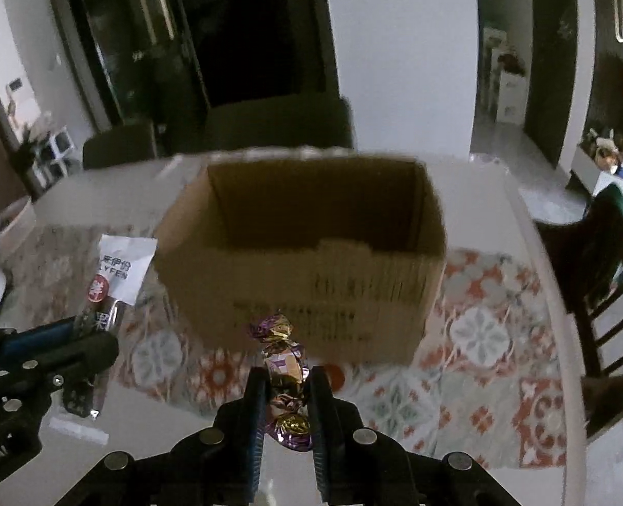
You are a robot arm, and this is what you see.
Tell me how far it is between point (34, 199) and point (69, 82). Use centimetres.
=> approximately 88 cm
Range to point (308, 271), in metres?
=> approximately 0.21 m
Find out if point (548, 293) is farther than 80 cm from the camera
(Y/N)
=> N
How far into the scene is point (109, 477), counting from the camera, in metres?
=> approximately 0.05 m
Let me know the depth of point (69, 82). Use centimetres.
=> approximately 135 cm
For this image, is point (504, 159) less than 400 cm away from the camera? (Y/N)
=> Y
